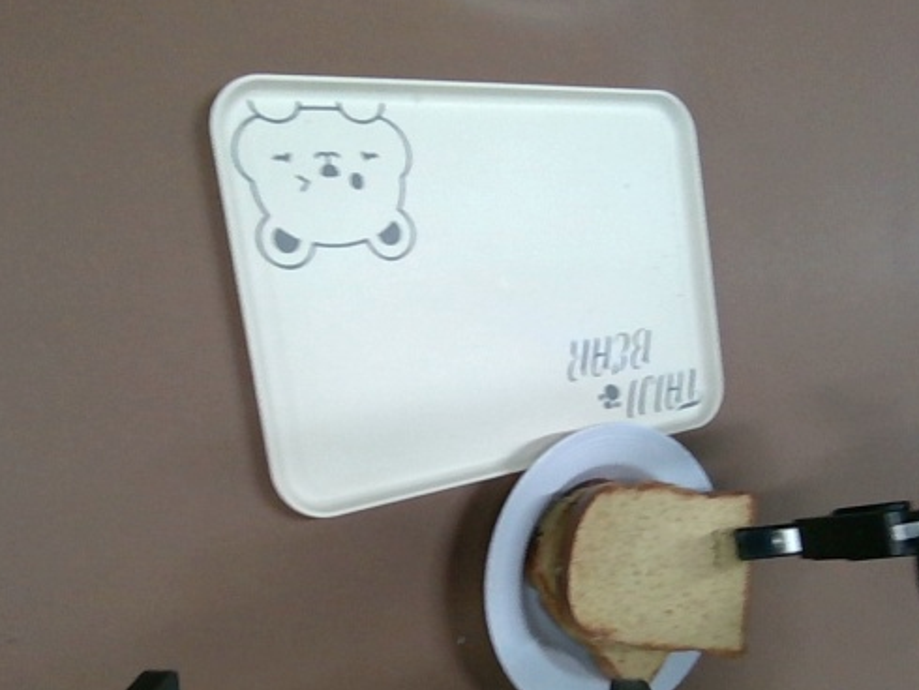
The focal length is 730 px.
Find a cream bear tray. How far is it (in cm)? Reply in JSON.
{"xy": [475, 284], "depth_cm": 50.5}
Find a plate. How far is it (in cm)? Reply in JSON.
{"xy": [550, 668], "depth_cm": 51.5}
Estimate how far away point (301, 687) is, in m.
0.459
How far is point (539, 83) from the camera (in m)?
0.524
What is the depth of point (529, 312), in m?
0.526
